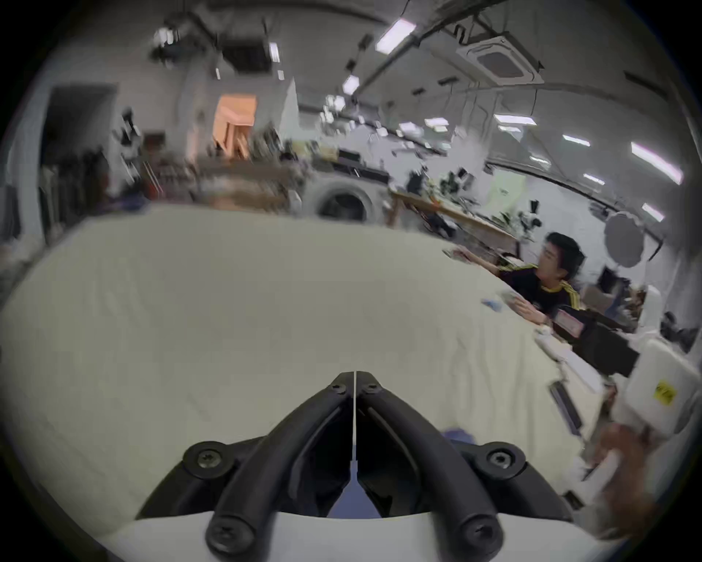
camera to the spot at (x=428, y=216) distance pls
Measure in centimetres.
Approximately 422.7 cm.
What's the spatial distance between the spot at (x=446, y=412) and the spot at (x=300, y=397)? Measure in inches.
Approximately 9.0 in.
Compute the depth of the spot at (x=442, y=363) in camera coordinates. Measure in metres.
Approximately 0.360 m.
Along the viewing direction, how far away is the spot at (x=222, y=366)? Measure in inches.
Approximately 9.8 in.
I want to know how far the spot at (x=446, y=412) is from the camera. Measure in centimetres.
Approximately 27.0 cm.
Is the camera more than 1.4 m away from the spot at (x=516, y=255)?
Yes.
